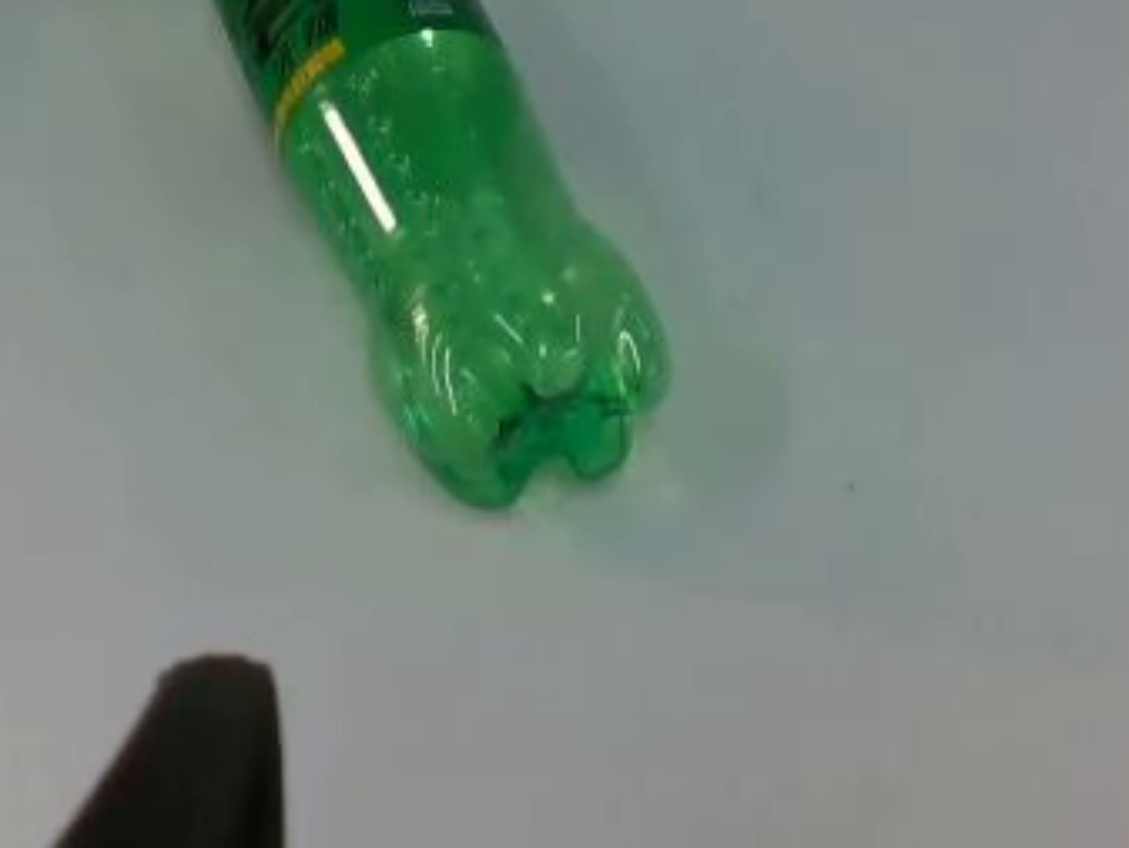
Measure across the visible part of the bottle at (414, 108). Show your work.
True size ~ 5.6 cm
Edges: (293, 177), (503, 58)
Apparent size = sqrt((503 - 293)**2 + (177 - 58)**2) = 241 px
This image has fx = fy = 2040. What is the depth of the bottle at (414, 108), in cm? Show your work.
Distance = focal length * true size / apparent size = 2040 * 5.6 / 241 = 47.4 cm
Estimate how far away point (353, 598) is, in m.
0.441
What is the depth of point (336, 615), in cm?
43.8
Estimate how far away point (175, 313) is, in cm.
49.2
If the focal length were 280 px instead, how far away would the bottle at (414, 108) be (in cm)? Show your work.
Distance = focal length * true size / apparent size = 280 * 5.6 / 241 = 6.5 cm
